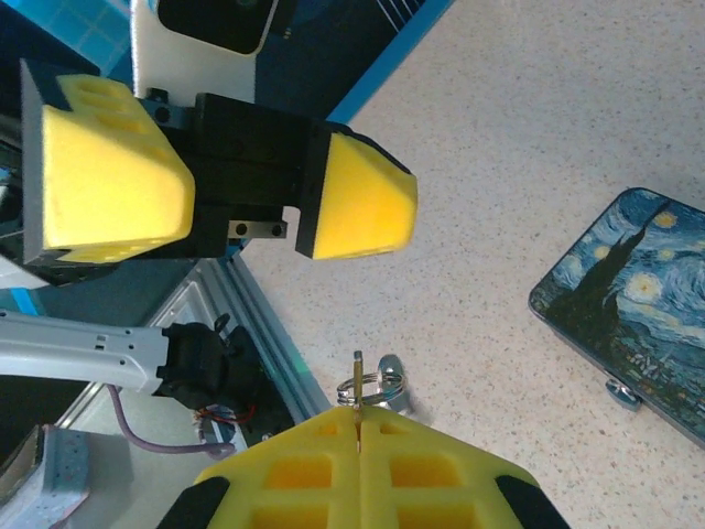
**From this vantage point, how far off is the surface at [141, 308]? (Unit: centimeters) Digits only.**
80.6

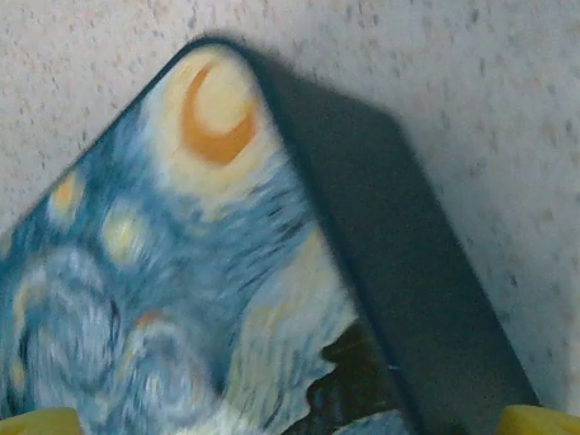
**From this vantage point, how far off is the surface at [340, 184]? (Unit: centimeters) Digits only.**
9.7

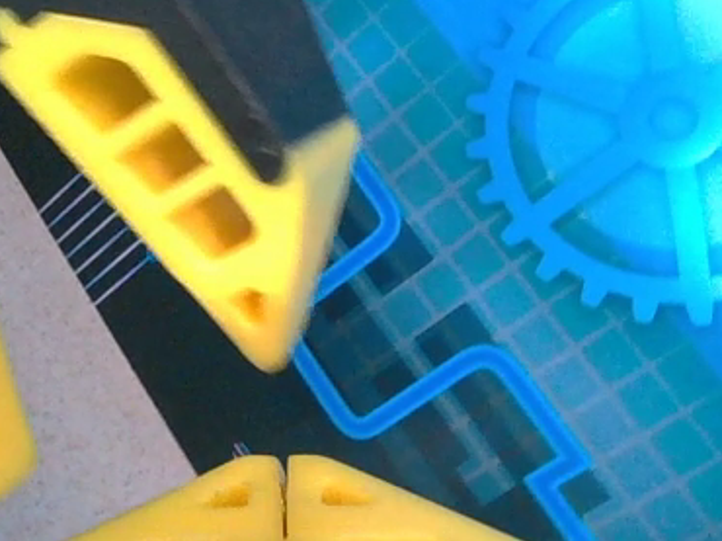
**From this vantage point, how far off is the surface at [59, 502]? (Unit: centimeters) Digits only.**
54.3

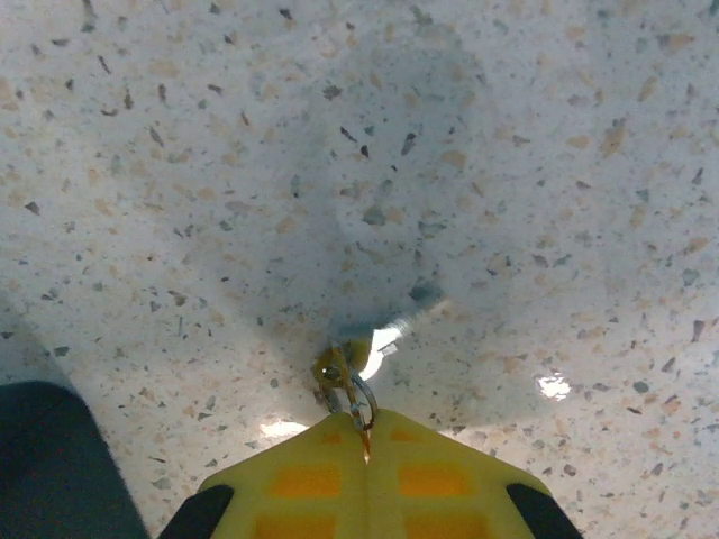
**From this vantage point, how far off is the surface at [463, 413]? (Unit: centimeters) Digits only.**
9.5

